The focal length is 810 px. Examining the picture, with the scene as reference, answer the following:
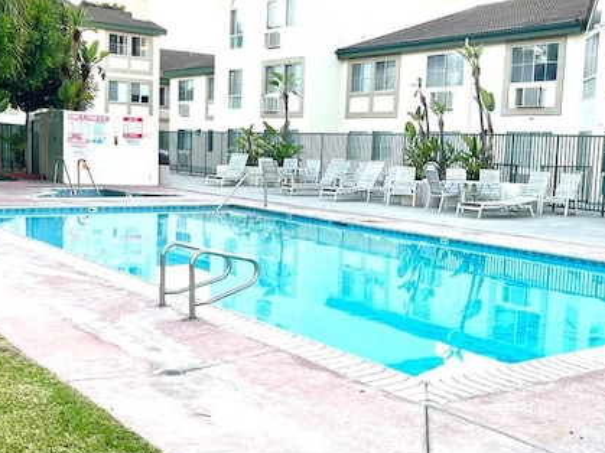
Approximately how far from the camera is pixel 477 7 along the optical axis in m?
31.9

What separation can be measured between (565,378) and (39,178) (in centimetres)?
2443

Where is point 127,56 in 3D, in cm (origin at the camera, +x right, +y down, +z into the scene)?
(-1011, -982, 4665)

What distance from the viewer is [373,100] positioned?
31.0 metres

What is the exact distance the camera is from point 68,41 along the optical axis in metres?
26.9

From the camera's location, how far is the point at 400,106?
1155 inches

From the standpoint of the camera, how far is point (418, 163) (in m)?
22.2

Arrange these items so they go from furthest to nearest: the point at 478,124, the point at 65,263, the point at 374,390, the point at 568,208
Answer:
the point at 478,124, the point at 568,208, the point at 65,263, the point at 374,390

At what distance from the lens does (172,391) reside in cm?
508

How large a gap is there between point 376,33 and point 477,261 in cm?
2170

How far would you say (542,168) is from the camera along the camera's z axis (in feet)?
73.5

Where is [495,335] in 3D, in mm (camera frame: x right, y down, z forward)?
(2120, 1195, 8941)

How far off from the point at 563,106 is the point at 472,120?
3.29 meters

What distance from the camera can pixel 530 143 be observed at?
23228 mm

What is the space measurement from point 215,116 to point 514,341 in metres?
30.5

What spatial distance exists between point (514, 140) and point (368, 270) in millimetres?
12482

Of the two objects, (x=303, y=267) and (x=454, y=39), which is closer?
(x=303, y=267)

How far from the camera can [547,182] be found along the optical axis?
19.8 m

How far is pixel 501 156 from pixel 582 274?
1246 cm

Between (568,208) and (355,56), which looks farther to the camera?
(355,56)

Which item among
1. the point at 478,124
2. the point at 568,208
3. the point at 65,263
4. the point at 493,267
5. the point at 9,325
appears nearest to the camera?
the point at 9,325

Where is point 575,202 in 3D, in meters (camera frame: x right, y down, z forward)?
(6.97, -0.61, 20.91)

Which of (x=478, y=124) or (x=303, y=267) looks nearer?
(x=303, y=267)
